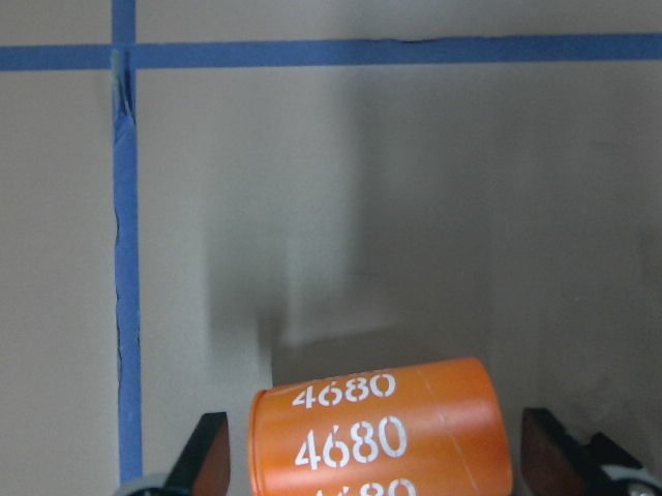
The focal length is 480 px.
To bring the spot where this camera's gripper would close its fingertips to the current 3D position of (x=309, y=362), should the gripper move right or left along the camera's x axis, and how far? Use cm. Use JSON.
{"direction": "left", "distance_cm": 2.2}

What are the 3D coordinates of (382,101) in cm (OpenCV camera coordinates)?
(1.9, -5.7, 18.5)

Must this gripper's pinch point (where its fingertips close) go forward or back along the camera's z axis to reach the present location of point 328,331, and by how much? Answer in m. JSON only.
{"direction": "forward", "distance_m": 0.031}

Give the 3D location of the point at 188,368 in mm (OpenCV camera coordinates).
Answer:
(-59, 48, 195)

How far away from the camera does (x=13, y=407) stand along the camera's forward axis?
0.658 ft

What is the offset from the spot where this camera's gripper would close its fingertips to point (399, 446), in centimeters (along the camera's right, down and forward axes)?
(0.8, 0.3, -1.4)

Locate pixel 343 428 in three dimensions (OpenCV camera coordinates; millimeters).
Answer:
(3, 56, 150)

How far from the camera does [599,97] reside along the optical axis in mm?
180

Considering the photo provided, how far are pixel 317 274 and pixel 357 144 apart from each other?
53 mm

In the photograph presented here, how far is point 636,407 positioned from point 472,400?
84 millimetres

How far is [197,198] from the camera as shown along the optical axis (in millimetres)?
191

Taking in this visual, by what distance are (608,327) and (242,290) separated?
143mm

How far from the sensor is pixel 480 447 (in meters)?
0.146

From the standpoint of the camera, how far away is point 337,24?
185 mm

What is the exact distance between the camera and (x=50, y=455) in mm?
200

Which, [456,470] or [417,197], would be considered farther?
[417,197]

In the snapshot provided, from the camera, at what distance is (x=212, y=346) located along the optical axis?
0.194 metres

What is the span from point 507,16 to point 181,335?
17.8 cm

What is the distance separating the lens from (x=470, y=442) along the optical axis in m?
0.146

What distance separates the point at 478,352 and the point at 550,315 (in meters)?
0.031

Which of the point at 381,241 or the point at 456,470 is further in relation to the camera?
the point at 381,241

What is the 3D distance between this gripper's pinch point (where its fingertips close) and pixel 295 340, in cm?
4.7

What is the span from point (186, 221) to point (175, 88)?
0.174ft

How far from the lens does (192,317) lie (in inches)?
7.64
